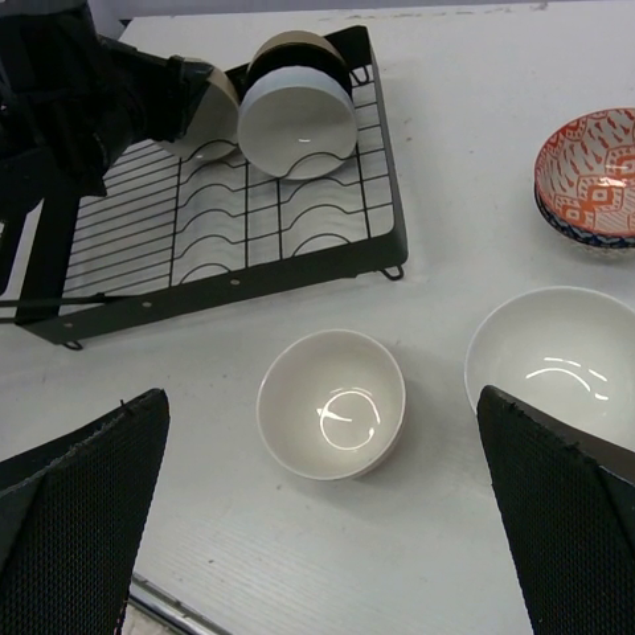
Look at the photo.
### How long is a straight line from the fingertips to the white bowl at (569,349)? Tell me briefly.
283 millimeters, roughly.

### Could you work out how far sideways the hand has to go to line up with the patterned bowl at (625,175)? Reply in plain English.
Roughly 241 millimeters to the right for the patterned bowl at (625,175).

### Need depth of the patterned bowl at (625,175) from the camera. Tell me briefly.
The patterned bowl at (625,175) sits about 417 millimeters away.

